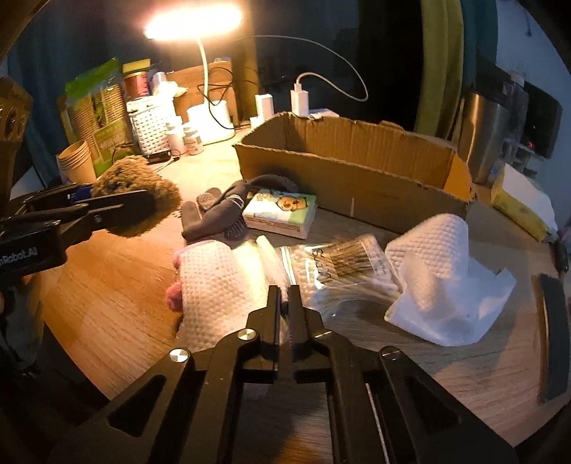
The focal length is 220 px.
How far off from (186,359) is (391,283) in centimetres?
13.4

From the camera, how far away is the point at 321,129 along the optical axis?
292mm

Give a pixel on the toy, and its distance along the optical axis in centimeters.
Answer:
[166, 195], 12.5 centimeters

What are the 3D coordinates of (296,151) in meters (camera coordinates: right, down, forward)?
(0.023, -0.132, 0.336)

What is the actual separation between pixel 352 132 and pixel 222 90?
336 millimetres

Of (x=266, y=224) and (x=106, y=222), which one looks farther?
(x=266, y=224)

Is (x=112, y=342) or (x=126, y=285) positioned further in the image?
(x=126, y=285)

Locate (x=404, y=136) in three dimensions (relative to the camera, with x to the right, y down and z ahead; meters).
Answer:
(0.160, -0.127, 0.235)

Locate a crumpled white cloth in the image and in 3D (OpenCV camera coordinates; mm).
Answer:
(443, 282), at (110, 33, 118)

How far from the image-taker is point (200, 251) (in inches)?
6.28

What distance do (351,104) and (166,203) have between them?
89.9 cm

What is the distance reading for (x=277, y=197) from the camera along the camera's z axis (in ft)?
0.735

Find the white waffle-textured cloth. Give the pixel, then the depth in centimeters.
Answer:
(214, 289), 13.8 centimeters

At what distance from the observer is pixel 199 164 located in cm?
35.6

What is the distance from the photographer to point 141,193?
11.3 centimetres

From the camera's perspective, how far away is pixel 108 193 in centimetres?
11.1

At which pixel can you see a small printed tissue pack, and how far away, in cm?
(280, 211), 20.9 cm

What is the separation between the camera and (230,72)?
375 millimetres

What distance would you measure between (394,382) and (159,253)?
23.9cm

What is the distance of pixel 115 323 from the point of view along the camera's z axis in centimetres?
15.6

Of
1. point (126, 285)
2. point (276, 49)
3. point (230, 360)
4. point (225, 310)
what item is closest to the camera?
point (230, 360)
